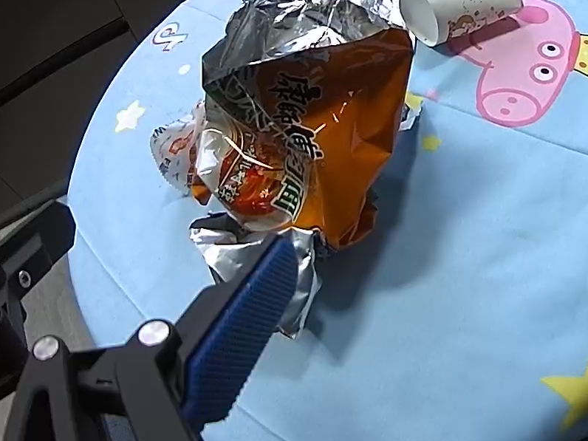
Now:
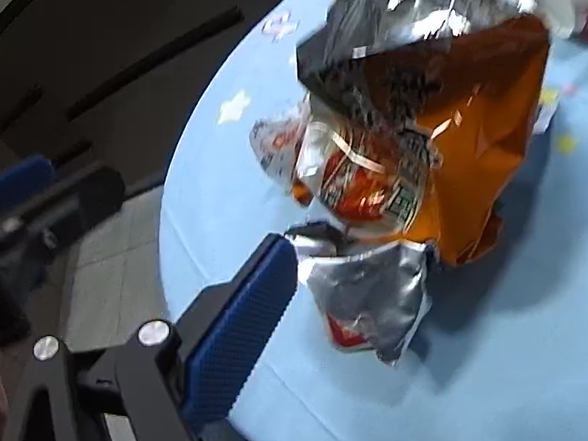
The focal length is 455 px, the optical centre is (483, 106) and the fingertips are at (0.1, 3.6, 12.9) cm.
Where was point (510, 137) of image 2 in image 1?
[379, 135]
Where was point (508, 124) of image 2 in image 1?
[377, 124]
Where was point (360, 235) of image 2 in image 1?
[254, 227]
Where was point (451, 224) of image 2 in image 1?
[333, 212]
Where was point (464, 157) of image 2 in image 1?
[341, 152]
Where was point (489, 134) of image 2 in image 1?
[361, 132]
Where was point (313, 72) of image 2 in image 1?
[214, 80]
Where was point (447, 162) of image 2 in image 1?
[327, 157]
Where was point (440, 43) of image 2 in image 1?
[320, 53]
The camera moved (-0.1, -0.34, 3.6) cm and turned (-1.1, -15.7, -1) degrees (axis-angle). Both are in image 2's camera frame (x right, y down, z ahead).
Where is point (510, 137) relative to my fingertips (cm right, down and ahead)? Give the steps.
Same point in image 1: (379, 135)
Lens distortion: small
Corrected for the turn = (379, 135) rotated by (1.1, 15.7, 1) degrees = (505, 125)
Shift in y = 125 − 137 = -12 px
Pixels from centre = 125 − 106 = 19 px
Depth = (focal length × move down − pixels from centre × move ahead) ÷ shift = (455 × (-0.34) − 19 × 3.6) ÷ (-12) = (-154.7 − 68.4) ÷ (-12) = -223.1 ÷ (-12) = 18.6 cm
Right of the camera = (x − centre x) × depth ÷ focal length = (510 − 483) × 18.6 ÷ 455 = 1.1 cm
Down from the camera = (y − centre y) × depth ÷ focal length = (137 − 106) × 18.6 ÷ 455 = 1.3 cm
From the fingertips = (right, down, depth) − fingertips = (1.1, 1.3, 18.6) − (0.1, 3.6, 12.9) = (1.0, -2.3, 5.7) cm
Would closing now pinch that exact spot? no
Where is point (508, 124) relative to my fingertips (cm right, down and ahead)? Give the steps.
Same point in image 1: (377, 124)
Lens distortion: small
Corrected for the turn = (377, 124) rotated by (1.1, 15.7, 1) degrees = (503, 114)
Shift in y = 114 − 124 = -10 px
Pixels from centre = 114 − 106 = 8 px
Depth = (focal length × move down − pixels from centre × move ahead) ÷ shift = (455 × (-0.34) − 8 × 3.6) ÷ (-10) = (-154.7 − 28.8) ÷ (-10) = -183.5 ÷ (-10) = 18.4 cm
Right of the camera = (x − centre x) × depth ÷ focal length = (508 − 483) × 18.4 ÷ 455 = 1.0 cm
Down from the camera = (y − centre y) × depth ÷ focal length = (124 − 106) × 18.4 ÷ 455 = 0.7 cm
From the fingertips = (right, down, depth) − fingertips = (1.0, 0.7, 18.4) − (0.1, 3.6, 12.9) = (0.9, -2.9, 5.5) cm
Would closing now pinch that exact spot? no
